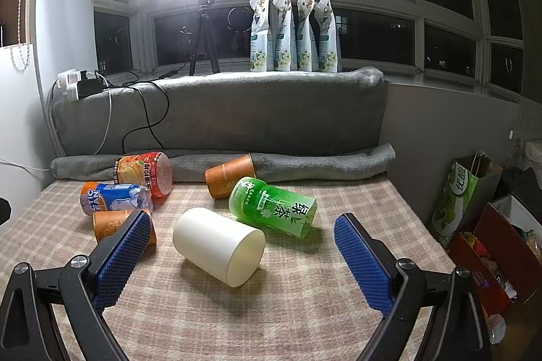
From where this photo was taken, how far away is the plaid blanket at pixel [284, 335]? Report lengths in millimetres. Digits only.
174

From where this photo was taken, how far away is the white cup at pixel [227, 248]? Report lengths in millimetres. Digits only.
219

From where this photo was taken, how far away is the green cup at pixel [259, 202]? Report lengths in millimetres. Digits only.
313

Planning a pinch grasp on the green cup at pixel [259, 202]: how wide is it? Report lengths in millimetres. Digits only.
54

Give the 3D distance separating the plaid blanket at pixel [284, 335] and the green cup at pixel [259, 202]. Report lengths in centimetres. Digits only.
18.0

